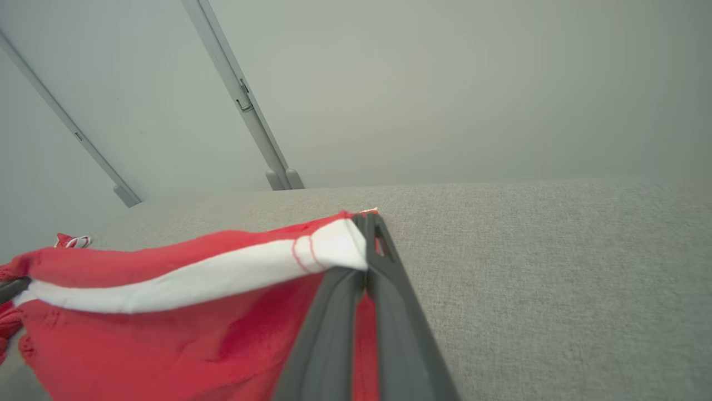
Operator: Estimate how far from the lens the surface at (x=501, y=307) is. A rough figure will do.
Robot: 7 in
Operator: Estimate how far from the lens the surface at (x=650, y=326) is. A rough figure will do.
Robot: 6 in
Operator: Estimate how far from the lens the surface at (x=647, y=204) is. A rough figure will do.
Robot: 9 in
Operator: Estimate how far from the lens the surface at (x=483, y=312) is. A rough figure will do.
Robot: 7 in
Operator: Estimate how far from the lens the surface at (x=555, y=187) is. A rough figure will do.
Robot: 10 in
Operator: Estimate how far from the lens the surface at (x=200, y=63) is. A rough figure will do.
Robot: 25 in
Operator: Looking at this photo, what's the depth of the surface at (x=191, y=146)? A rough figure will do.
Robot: 33 in
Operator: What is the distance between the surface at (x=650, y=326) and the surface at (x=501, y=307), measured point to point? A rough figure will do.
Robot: 3 in
